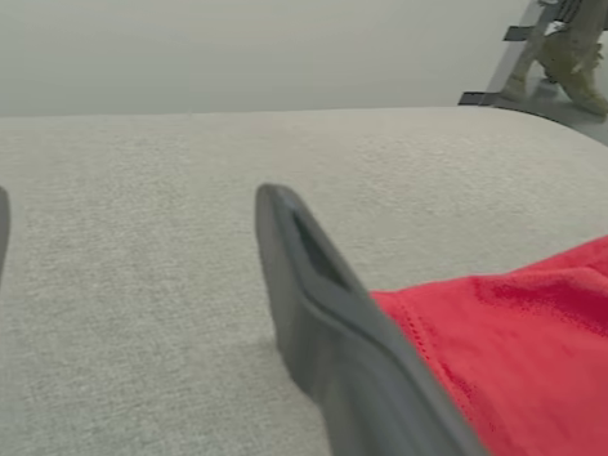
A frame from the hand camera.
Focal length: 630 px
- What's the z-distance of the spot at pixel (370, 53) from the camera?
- About 31.4 inches
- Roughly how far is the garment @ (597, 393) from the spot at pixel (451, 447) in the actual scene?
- About 10.9 inches
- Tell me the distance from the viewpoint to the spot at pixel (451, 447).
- About 2.9 inches
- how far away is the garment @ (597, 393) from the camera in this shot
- About 12.7 inches
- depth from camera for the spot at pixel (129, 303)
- About 10.8 inches
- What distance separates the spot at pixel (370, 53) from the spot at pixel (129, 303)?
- About 23.5 inches
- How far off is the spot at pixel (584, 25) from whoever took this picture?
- About 73.9 inches
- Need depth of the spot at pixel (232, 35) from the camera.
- About 27.1 inches
